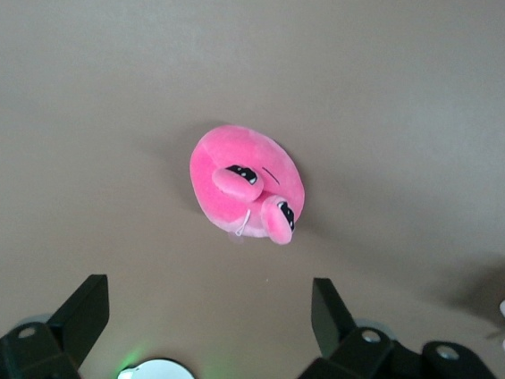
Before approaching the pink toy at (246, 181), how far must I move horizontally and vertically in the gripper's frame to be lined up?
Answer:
Right 26 mm; up 25 mm.
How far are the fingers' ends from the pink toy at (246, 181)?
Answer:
250 mm.
